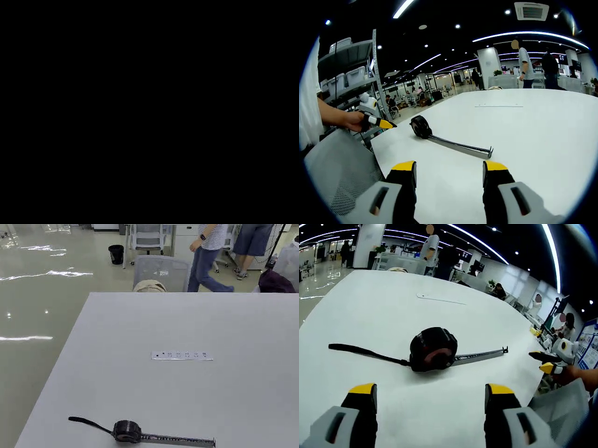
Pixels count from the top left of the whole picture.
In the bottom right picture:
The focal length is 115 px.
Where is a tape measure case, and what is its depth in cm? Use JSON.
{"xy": [433, 349], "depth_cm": 17.8}
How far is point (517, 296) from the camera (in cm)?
460.6
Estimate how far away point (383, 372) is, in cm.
18.4
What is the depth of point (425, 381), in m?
0.201
